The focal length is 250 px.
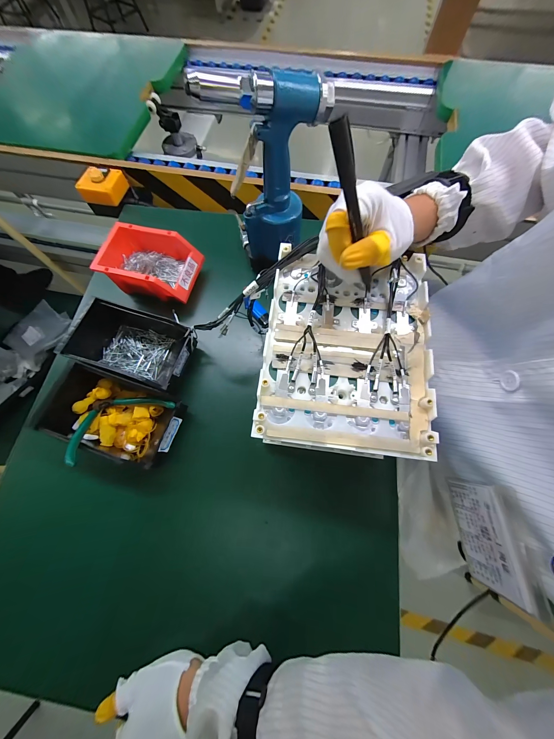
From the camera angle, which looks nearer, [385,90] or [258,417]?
[258,417]

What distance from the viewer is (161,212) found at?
57.1 centimetres

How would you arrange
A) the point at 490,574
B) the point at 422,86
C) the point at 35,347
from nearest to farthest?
the point at 490,574 < the point at 422,86 < the point at 35,347

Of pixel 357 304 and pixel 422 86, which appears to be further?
pixel 422 86

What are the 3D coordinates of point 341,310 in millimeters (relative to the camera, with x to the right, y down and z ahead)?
(76, -69, 291)

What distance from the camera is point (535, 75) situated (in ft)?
2.122

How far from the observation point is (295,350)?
274 mm

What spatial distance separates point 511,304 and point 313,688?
38.5 centimetres

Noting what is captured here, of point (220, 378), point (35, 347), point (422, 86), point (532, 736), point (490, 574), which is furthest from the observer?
point (35, 347)

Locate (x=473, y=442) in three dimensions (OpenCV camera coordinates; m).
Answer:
(0.197, 0.073, 0.250)

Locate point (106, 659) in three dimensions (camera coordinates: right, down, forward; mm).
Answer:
(-216, 366, 314)

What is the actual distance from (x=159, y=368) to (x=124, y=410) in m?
0.086

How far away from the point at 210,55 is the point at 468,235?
1056 mm

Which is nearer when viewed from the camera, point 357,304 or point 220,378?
point 357,304

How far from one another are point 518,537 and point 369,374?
18.0 centimetres

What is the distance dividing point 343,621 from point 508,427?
0.878ft

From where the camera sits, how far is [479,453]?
0.788 feet

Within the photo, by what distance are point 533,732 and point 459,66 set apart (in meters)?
1.197

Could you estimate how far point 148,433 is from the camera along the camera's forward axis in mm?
379

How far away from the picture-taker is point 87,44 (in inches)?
31.92

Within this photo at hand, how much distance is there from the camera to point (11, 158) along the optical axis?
63.4 centimetres

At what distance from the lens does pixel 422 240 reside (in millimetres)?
302

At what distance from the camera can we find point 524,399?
0.764ft
